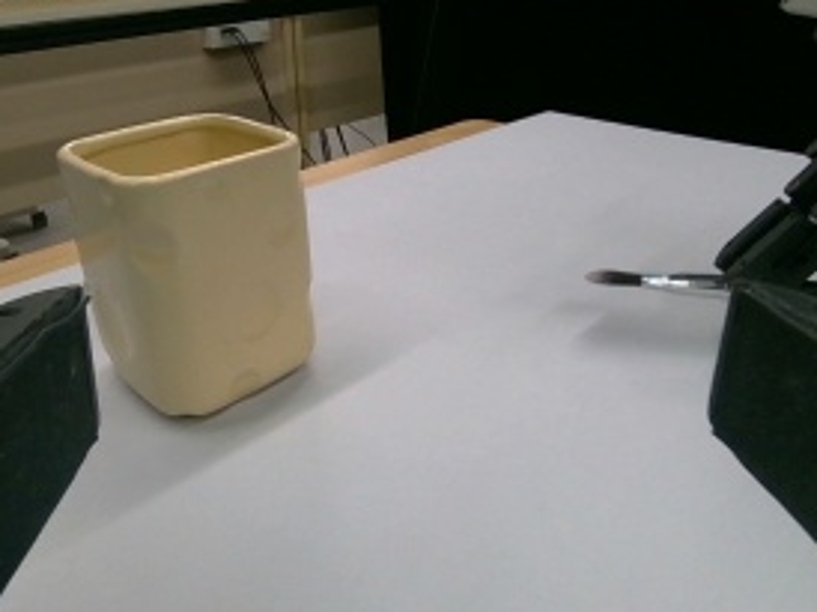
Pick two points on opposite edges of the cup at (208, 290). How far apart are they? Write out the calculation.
Actual size ≈ 13.1 cm
Edges: (170, 121), (233, 401)
Size in pixels = sqrt((233 - 170)^2 + (401 - 121)^2) = 287 px
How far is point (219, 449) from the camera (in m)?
0.260
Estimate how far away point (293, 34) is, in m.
1.681
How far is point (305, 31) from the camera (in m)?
1.709
